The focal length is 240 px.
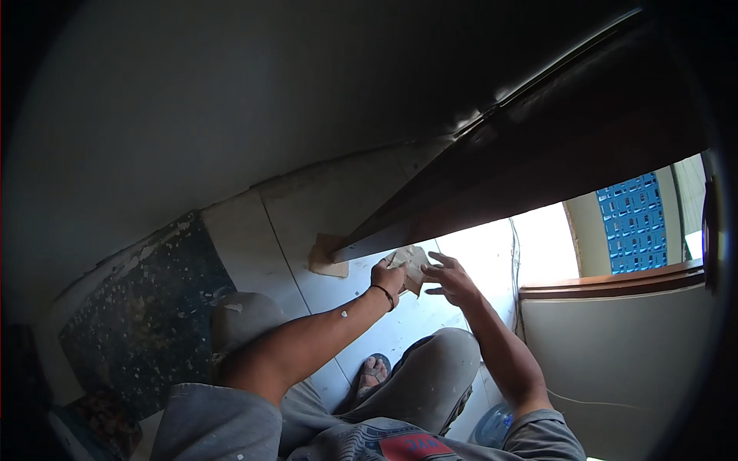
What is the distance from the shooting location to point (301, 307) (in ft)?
2.14

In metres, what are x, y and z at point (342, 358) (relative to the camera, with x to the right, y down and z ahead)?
(-0.058, 0.377, 0.663)

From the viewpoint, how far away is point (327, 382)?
63.5 centimetres

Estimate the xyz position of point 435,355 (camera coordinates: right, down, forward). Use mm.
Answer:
(126, 203, 354)

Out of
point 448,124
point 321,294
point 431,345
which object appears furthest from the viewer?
point 448,124

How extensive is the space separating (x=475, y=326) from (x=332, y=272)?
425 mm

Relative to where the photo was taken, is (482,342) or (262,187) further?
(262,187)

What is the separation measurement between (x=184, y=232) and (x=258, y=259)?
25.2cm

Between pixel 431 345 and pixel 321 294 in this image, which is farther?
pixel 321 294

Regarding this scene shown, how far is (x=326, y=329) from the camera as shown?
311 millimetres

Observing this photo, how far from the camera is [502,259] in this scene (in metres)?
0.98

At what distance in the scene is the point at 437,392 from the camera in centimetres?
33.2

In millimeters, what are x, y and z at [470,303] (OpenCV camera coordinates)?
(214, 130, 415)

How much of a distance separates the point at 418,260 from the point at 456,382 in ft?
0.96

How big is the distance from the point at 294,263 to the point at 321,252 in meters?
0.09

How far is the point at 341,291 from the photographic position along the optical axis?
2.263 ft

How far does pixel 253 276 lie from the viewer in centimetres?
61.8

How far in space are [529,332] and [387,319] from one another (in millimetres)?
822

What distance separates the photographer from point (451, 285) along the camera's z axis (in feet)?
1.47

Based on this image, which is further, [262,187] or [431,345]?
[262,187]

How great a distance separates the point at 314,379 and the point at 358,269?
1.230 feet

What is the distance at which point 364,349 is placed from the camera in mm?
689

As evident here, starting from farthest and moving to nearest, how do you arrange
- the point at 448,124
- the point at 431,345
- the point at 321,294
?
1. the point at 448,124
2. the point at 321,294
3. the point at 431,345
